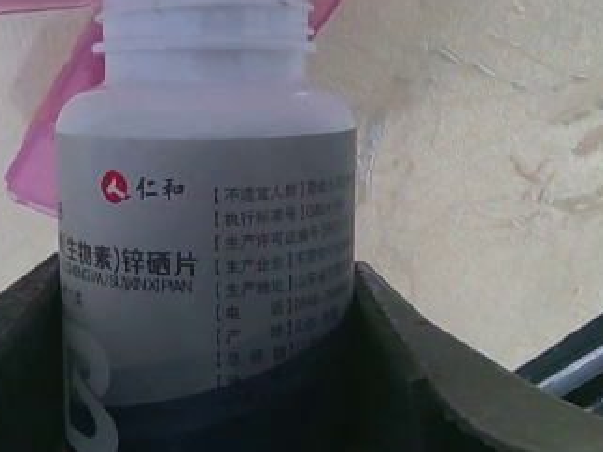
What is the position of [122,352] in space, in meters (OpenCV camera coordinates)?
(-0.026, 0.018, 0.108)

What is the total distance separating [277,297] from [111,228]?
0.026 meters

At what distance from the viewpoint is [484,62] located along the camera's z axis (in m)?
0.180

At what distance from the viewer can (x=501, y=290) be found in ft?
0.810

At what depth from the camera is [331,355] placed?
119 millimetres

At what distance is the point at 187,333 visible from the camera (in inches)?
4.15

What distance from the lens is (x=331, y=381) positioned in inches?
4.71

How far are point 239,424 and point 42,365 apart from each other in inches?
1.26

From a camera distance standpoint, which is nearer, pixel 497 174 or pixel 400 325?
pixel 400 325

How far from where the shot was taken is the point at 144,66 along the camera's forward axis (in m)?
0.105

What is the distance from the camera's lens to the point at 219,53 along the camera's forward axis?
10.4cm

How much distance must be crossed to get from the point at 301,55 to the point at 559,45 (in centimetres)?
9.3

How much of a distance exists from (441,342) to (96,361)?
0.051 meters

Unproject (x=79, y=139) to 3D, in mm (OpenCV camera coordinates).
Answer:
(-33, -13, 104)

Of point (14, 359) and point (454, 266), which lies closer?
point (14, 359)

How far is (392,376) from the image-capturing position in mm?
94

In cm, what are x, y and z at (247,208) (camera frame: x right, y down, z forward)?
(-0.8, -0.3, 10.3)

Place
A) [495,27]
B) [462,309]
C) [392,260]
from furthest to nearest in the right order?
[462,309]
[392,260]
[495,27]

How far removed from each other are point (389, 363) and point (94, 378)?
0.046m

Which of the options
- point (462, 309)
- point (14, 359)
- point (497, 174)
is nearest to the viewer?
point (14, 359)

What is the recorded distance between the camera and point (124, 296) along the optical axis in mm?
106

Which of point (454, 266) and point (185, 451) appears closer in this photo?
point (185, 451)
